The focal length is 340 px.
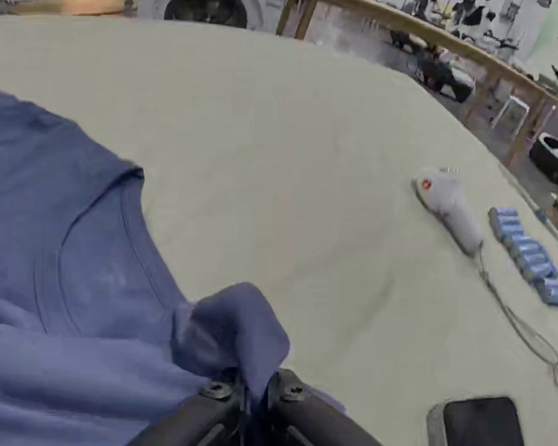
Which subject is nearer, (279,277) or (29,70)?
(279,277)

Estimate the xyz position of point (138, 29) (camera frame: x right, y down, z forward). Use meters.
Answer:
(-0.321, -0.453, 0.671)

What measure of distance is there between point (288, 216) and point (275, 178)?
0.181 feet

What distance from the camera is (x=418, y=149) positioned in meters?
0.520

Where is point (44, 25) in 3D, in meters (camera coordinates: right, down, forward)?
(-0.556, -0.481, 0.605)

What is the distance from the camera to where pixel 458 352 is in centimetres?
24.5

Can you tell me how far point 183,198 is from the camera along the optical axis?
290 mm

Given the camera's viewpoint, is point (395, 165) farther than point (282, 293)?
Yes

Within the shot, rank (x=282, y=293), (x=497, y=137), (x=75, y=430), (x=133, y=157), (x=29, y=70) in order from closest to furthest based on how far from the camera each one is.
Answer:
(x=75, y=430), (x=282, y=293), (x=133, y=157), (x=29, y=70), (x=497, y=137)

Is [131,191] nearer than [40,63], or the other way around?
[131,191]

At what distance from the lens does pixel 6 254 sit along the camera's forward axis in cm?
18.5

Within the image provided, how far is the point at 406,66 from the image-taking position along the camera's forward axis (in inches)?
187.32

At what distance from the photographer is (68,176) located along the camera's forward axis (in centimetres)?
24.7

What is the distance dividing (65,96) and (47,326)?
34.8 centimetres

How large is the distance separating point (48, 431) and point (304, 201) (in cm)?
28.0

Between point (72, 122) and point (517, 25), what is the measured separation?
7.223 metres

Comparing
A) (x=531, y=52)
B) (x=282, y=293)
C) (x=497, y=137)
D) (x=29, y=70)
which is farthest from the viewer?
(x=531, y=52)

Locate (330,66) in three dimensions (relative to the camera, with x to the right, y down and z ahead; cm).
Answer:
(12.8, -37.3, 76.1)

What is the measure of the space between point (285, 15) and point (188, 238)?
4.415ft

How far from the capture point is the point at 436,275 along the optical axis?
30.5 cm

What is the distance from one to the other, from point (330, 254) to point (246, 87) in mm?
343

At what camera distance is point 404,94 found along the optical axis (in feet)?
2.509

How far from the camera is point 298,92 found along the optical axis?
55.5 cm
